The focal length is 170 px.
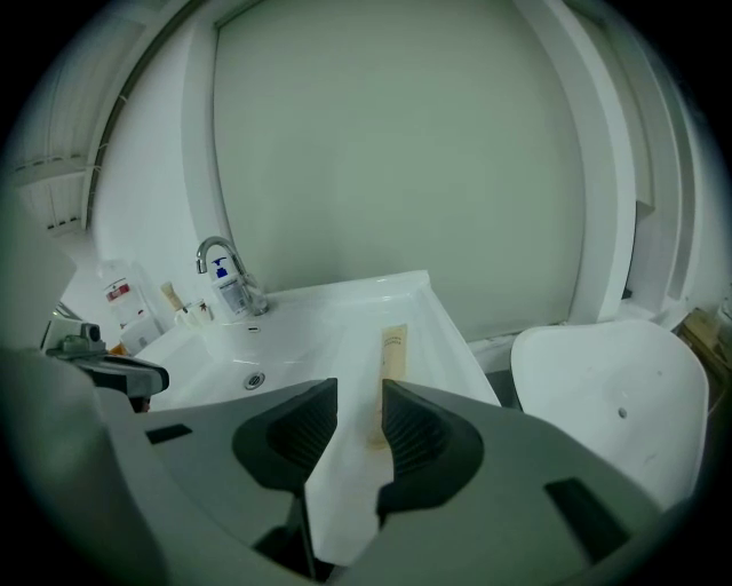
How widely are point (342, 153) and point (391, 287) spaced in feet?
1.473

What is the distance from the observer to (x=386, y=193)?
49.7cm

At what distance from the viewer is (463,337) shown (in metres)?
0.658

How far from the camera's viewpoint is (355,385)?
0.235 meters

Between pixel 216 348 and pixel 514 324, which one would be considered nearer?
pixel 216 348

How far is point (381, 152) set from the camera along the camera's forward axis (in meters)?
0.447

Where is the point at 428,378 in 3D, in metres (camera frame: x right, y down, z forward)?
(0.084, 0.116, 0.212)

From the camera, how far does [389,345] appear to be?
11.33 inches

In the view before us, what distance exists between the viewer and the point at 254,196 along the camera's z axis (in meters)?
0.534

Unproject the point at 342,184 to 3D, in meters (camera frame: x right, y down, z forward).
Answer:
(-0.075, -0.344, 0.497)

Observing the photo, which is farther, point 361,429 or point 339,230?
point 339,230

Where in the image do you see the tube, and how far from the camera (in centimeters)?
(391, 356), 26.2 centimeters

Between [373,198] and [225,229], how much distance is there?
0.626 meters

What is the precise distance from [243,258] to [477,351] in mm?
1054

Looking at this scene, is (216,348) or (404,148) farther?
(216,348)

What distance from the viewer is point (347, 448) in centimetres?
15.3

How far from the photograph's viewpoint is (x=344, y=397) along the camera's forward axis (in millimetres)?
217

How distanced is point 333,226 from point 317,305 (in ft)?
0.882
